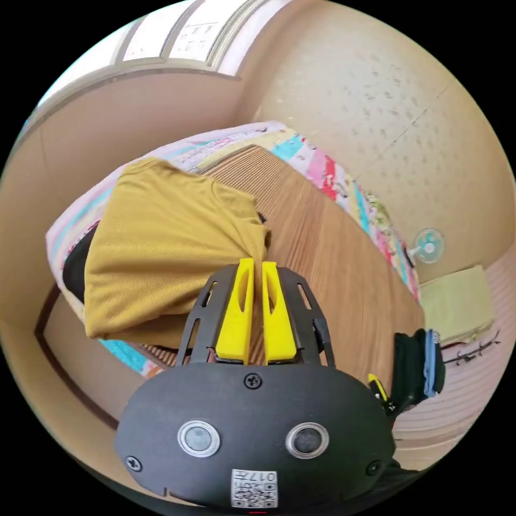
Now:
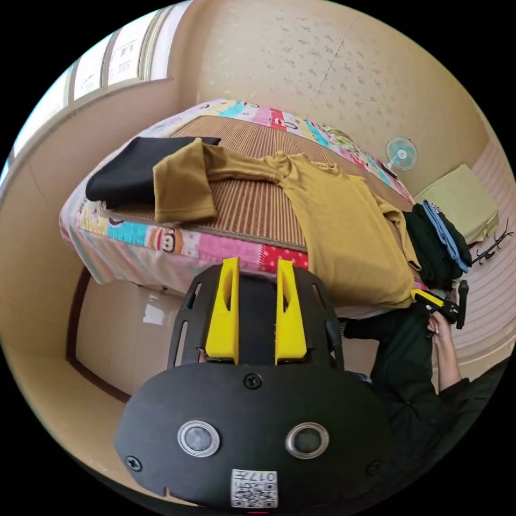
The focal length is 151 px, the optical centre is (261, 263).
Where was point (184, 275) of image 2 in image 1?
hidden
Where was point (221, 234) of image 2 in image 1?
hidden
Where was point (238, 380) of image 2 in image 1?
on the gripper
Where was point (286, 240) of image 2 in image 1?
hidden
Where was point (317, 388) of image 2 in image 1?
on the gripper
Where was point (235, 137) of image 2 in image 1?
[285, 207]
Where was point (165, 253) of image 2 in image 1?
hidden
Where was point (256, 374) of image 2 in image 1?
on the gripper
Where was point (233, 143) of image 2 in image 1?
[281, 218]
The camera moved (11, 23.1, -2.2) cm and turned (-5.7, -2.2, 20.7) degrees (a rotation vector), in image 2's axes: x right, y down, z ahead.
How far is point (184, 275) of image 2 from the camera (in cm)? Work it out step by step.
Match in image 1: hidden, so can't triangulate
Estimated depth ~ 29.0 cm
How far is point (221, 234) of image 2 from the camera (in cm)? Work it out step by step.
Match in image 1: hidden, so can't triangulate
Estimated depth ~ 25.1 cm
